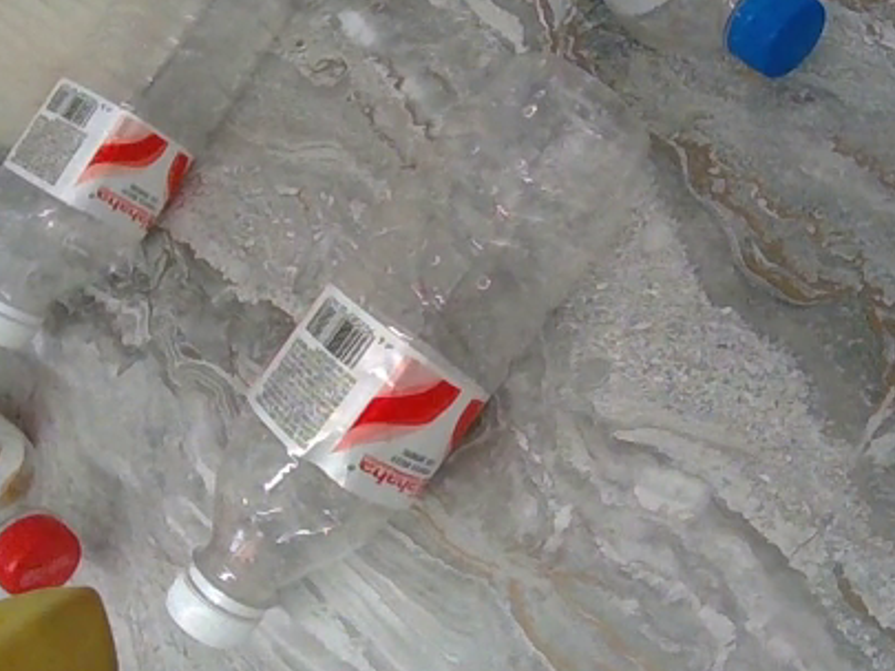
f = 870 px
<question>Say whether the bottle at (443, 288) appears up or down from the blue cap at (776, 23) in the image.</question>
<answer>Down</answer>
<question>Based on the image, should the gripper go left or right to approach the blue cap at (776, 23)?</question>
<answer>Right</answer>
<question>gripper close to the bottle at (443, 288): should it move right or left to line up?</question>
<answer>Left</answer>
